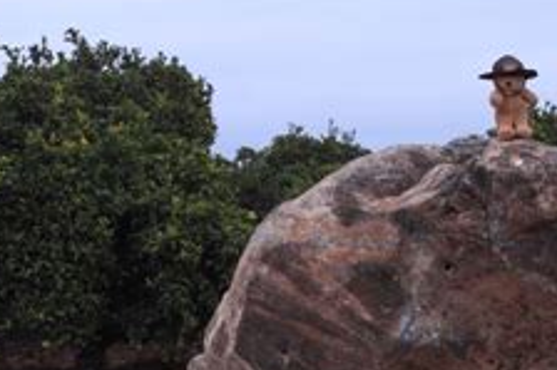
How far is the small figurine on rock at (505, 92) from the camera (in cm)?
603.3
